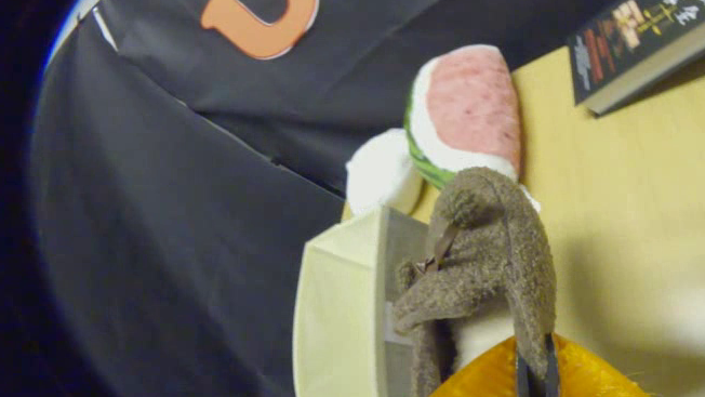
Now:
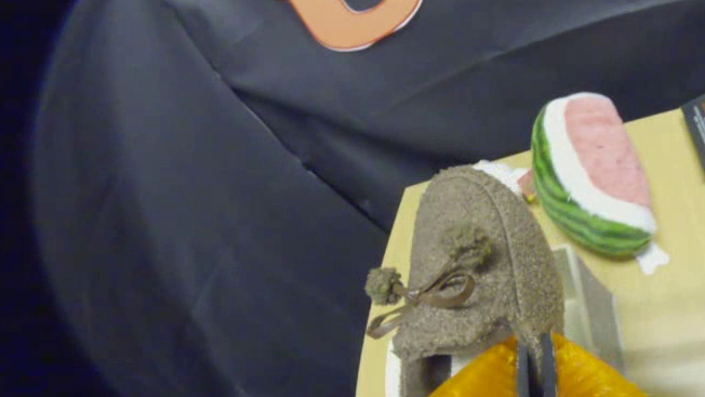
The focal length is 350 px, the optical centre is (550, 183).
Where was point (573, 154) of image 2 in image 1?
[426, 112]
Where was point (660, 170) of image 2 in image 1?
[544, 112]
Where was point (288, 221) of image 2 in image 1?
[269, 213]
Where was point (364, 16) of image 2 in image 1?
[278, 25]
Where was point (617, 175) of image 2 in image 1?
[462, 126]
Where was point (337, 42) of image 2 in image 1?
[264, 52]
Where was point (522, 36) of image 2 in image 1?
[412, 6]
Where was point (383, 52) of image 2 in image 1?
[303, 51]
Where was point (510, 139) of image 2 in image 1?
hidden
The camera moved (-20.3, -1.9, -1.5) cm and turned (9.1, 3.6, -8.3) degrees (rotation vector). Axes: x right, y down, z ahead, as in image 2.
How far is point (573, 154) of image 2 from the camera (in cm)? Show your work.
In image 1: (426, 112)
Lens distortion: too large to triangulate
Estimated depth ~ 44.3 cm
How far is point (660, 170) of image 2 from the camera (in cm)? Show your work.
In image 1: (544, 112)
Lens distortion: too large to triangulate
Estimated depth ~ 54.7 cm
